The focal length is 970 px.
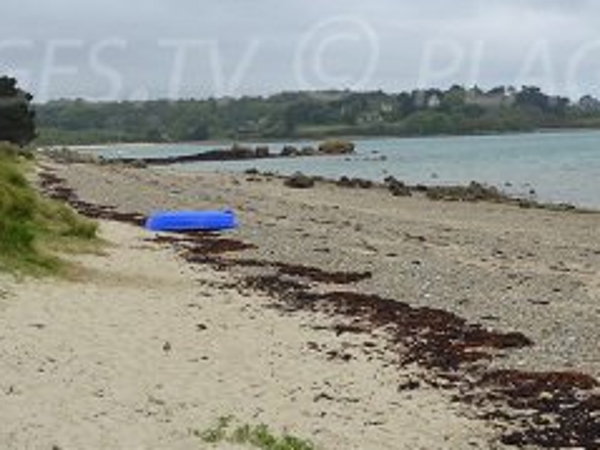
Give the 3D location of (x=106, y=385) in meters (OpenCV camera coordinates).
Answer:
(-1.93, 1.61, 10.42)

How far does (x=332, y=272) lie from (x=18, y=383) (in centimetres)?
1155

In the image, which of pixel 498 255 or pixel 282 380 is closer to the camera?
pixel 282 380

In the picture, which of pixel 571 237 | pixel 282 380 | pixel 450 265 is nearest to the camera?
pixel 282 380

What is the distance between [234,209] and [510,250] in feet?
49.7

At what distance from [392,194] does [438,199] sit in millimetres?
3956

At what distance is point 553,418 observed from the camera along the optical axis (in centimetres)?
1022

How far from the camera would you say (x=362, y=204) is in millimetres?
45474

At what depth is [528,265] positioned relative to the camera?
23307 millimetres

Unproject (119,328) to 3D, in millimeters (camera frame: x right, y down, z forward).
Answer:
(-2347, 1328, 13400)

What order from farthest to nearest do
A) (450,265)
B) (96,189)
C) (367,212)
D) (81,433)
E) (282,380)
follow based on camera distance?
(96,189)
(367,212)
(450,265)
(282,380)
(81,433)

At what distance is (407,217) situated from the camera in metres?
38.6

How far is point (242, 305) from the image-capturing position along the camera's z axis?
54.0 feet

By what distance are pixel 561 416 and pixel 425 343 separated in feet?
12.6

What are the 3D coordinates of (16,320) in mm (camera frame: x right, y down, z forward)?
(-3540, 1168, 12957)

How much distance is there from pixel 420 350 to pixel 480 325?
2.11m

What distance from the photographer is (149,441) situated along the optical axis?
882cm

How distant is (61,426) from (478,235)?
23.9m

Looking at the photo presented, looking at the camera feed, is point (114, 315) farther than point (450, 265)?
No

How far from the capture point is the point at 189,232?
29.4m

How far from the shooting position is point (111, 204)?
4041 cm

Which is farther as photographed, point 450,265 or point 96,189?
point 96,189

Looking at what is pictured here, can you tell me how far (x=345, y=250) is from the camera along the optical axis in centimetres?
2558
